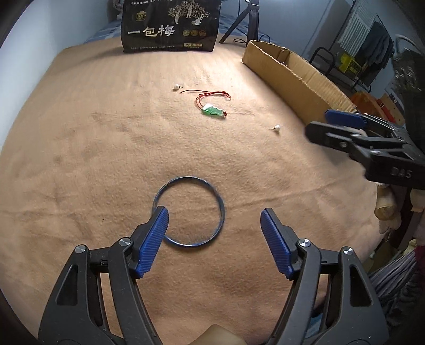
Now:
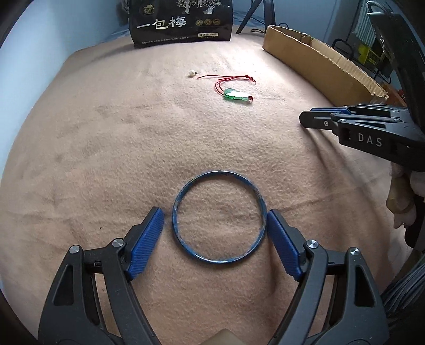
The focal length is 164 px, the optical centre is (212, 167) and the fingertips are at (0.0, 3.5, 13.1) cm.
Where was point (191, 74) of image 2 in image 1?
[175, 88]
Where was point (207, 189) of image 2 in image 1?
[188, 188]
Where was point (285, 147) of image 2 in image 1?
[250, 156]
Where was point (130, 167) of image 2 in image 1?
[126, 170]
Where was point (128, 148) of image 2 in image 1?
[123, 153]
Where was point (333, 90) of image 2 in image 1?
[301, 105]
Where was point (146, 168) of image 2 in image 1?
[140, 171]
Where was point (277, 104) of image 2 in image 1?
[247, 119]
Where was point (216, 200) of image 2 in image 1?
[194, 196]
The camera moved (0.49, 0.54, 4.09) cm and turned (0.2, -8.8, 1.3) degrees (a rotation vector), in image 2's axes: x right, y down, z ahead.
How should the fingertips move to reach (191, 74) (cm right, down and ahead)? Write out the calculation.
In image 1: (175, 88)
Lens distortion: too large to triangulate
Depth by eye ≈ 19.8 cm
Right of the camera ≈ -3.0 cm
Down from the camera ≈ -12.8 cm
From the fingertips = (right, down, depth) - fingertips = (-3.0, -12.8, 19.8) - (0.0, 3.5, 13.1) = (-3.0, -16.3, 6.7) cm
Would the fingertips close on that exact spot? no
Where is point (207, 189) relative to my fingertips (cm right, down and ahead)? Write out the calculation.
In image 1: (188, 188)
Lens distortion: small
Without the rotation = (188, 188) rotated by (-0.2, 8.8, -1.3) degrees = (214, 189)
Disparity in x = 214 - 207 = 7 px, too small to triangulate
Depth by eye ≈ 12.4 cm
Right of the camera = (x - centre x) * depth / focal length = (207 - 212) * 12.4 / 164 = -0.4 cm
Down from the camera = (y - centre y) * depth / focal length = (189 - 167) * 12.4 / 164 = 1.7 cm
From the fingertips = (right, down, depth) - fingertips = (-0.4, 1.7, 12.4) - (0.0, 3.5, 13.1) = (-0.4, -1.8, -0.7) cm
Would the fingertips close on that exact spot? no
